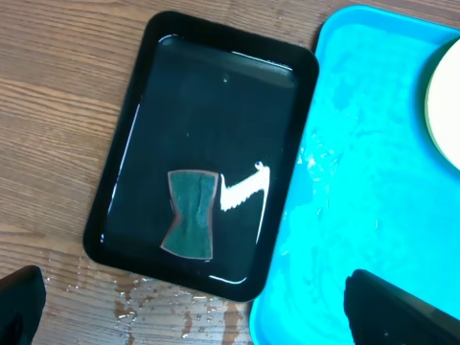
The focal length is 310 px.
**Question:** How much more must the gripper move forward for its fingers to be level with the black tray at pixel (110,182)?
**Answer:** approximately 224 millimeters

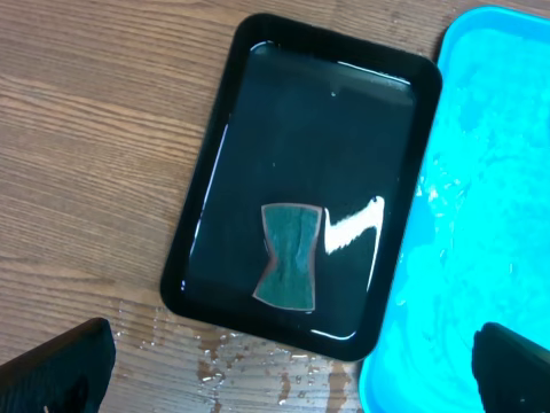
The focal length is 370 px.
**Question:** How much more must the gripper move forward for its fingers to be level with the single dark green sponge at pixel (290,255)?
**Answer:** approximately 199 millimeters

